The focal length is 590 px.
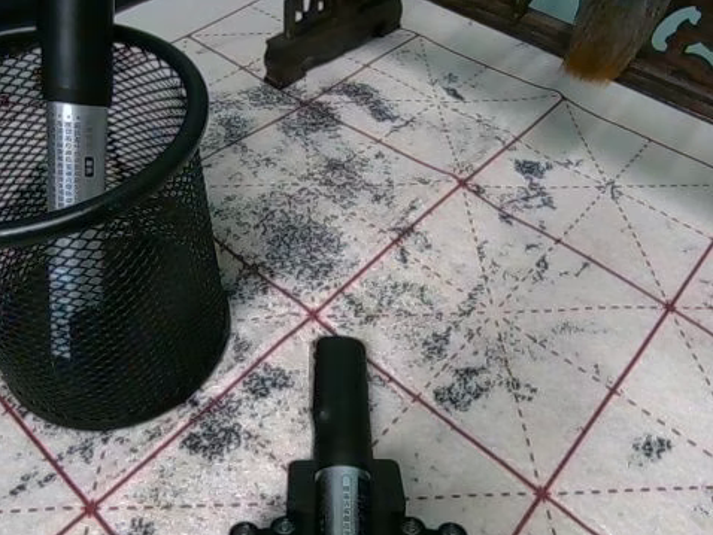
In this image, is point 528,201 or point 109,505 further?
point 528,201

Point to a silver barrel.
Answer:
(342,528)

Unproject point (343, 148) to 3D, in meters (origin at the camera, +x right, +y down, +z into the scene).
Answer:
(-0.007, -0.058, 0.290)

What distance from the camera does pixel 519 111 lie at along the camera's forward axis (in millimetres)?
320

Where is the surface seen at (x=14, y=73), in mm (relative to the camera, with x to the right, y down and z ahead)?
(-103, -59, 172)

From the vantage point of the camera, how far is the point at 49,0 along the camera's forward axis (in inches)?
5.73

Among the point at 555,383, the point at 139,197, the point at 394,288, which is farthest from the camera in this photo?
the point at 394,288

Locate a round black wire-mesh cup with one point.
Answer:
[127,294]

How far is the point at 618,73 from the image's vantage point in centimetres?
23.8

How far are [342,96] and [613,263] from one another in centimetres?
16.0

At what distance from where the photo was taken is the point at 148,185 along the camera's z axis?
0.13m

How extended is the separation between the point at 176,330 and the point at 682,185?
24.5cm

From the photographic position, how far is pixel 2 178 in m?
0.18

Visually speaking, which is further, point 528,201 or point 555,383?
point 528,201

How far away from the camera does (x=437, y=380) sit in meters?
0.21

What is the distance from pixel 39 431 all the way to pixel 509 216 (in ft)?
0.67

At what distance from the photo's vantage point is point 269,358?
0.691 ft

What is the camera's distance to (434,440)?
0.20m
